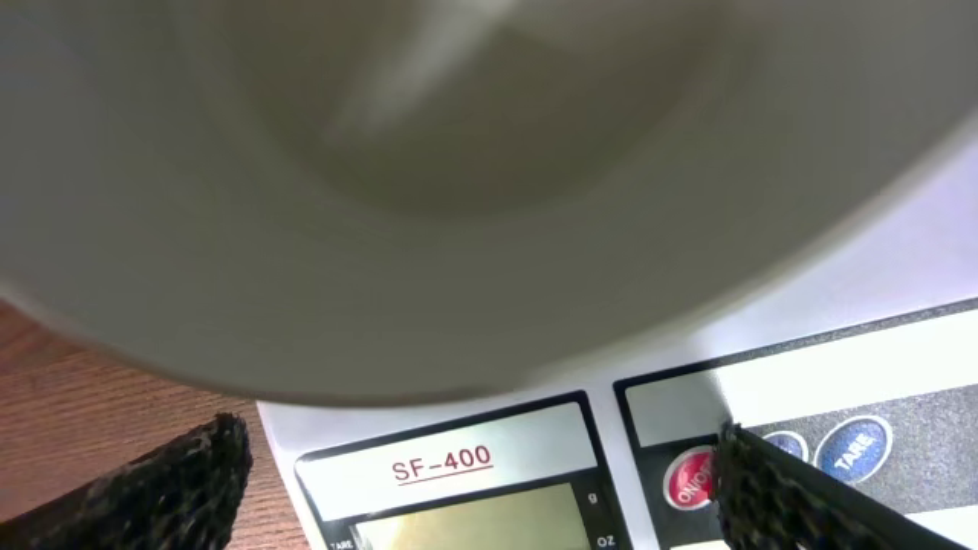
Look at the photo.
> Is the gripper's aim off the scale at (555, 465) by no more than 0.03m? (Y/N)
Y
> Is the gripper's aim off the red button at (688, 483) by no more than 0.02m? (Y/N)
N
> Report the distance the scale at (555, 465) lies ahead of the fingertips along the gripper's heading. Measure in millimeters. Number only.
5
